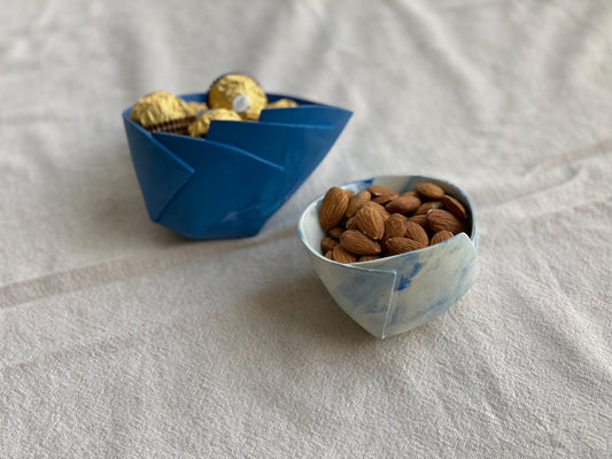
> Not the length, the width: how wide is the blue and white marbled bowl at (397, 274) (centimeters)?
7.6 cm
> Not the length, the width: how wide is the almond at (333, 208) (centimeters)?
1.3 cm
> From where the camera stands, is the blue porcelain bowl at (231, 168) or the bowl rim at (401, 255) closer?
The bowl rim
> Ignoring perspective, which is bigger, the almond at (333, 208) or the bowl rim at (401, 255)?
The bowl rim
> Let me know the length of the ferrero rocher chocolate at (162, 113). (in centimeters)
3.5 cm
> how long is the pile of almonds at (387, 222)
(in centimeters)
7.2 cm
